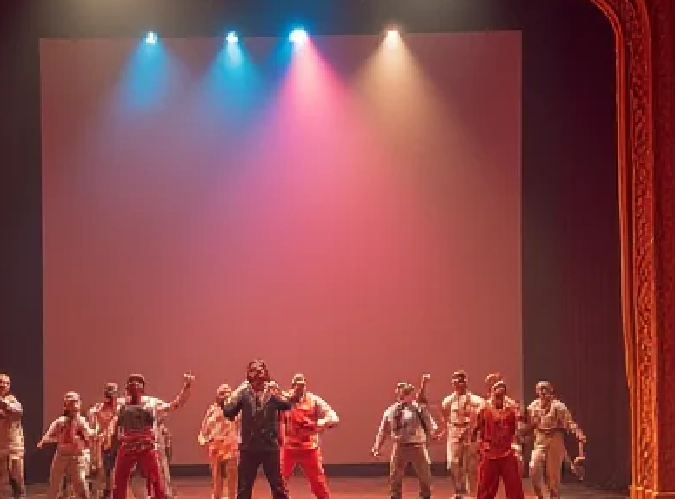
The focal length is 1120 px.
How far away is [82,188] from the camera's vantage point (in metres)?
15.4

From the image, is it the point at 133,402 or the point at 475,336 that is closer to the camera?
the point at 133,402

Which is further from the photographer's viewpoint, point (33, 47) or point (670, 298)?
point (33, 47)

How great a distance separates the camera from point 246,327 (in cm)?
1550

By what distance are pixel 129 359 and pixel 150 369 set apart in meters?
0.32

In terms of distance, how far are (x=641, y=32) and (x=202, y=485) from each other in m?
8.02

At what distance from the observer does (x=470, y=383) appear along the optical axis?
15479mm

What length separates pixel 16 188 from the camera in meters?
15.5

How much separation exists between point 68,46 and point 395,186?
191 inches

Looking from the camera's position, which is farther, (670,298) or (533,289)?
(533,289)

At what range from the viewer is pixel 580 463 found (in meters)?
13.5

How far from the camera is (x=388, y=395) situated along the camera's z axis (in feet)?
50.8

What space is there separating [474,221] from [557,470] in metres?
4.20

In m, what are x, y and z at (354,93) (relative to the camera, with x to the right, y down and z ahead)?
(0.22, -2.13, 15.56)

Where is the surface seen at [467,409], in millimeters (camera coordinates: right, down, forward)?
(1545, 1914, 13396)

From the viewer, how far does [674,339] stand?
465 inches

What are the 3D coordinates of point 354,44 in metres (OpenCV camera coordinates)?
(0.22, -2.79, 15.60)

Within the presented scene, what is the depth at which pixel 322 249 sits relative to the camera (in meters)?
15.6

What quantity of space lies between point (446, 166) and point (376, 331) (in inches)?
96.6

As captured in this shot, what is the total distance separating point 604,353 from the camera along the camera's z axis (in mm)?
14912

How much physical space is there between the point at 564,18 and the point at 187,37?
5.11 m
